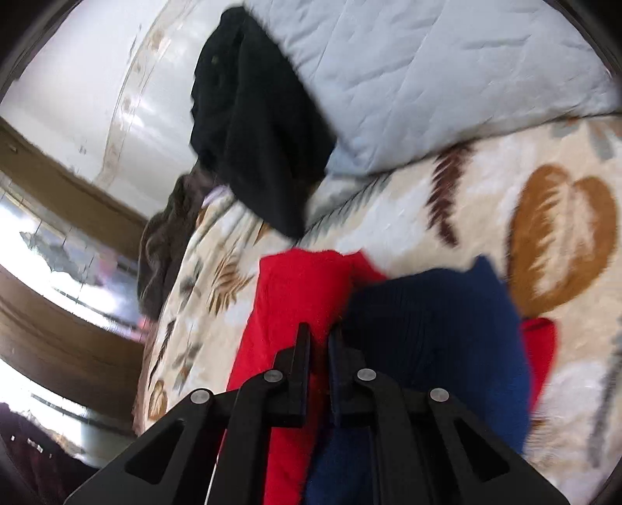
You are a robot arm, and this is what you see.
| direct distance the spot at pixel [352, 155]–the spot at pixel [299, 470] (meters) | 0.30 |
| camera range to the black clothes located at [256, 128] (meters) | 0.24 |
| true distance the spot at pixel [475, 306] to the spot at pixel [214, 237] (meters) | 0.49 |
